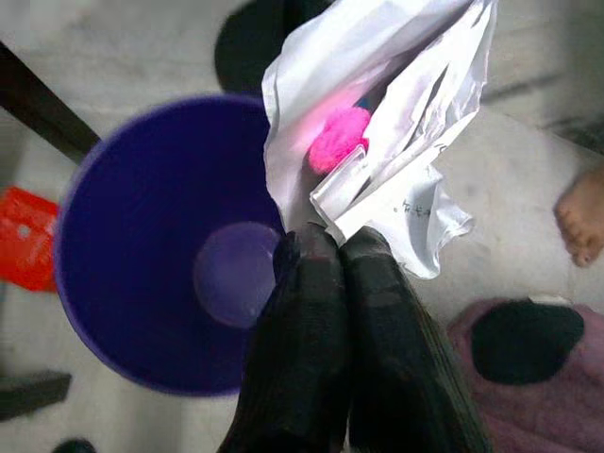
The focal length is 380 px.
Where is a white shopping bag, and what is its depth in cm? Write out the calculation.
Pixel: (406, 56)
Endpoints: (269, 117), (453, 138)
Size in the image = √((453 - 269)² + (138 - 117)²) = 185 px
Physical size ≈ 5.4 cm
Depth = focal length × physical size / size in the image = 380 × 5.4 / 185 = 11.1 cm
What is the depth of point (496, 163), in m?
0.68
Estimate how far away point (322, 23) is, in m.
0.10
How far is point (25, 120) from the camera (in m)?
0.44
